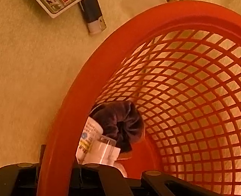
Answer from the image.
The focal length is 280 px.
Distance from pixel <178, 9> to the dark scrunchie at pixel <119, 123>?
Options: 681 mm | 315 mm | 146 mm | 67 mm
146 mm
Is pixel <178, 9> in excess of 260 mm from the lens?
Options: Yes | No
No
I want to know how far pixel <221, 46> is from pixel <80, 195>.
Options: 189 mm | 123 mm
123 mm
